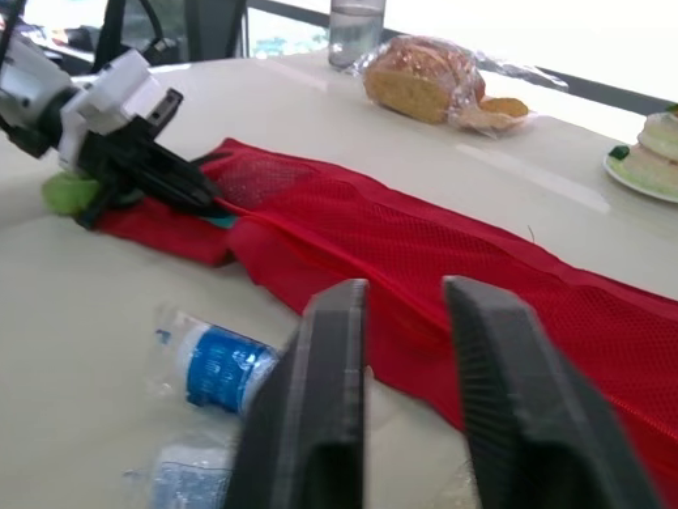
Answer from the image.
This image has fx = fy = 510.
1. How far from the camera would you say the spot at 182,471 is?
It's 19.9 centimetres away.
2. The spot at 484,156: less than 71 centimetres from camera? Answer yes or no.
yes
3. depth from camera for the spot at 207,333
I'd say 25.0 centimetres.
4. What depth does the camera see the spot at 435,135 at?
It's roughly 57.5 centimetres from the lens.
5. Give the 3D distance separating the spot at 670,355 and the spot at 65,227.
Around 40.0 centimetres.
6. Nearer to camera: the spot at 65,227, or the spot at 670,355?
The nearer one is the spot at 670,355.
7. The spot at 435,135 to the spot at 484,156, how far?
roughly 6.5 centimetres
8. In this image, is the spot at 274,278 over 70 centimetres away from the camera? Answer yes or no.
no
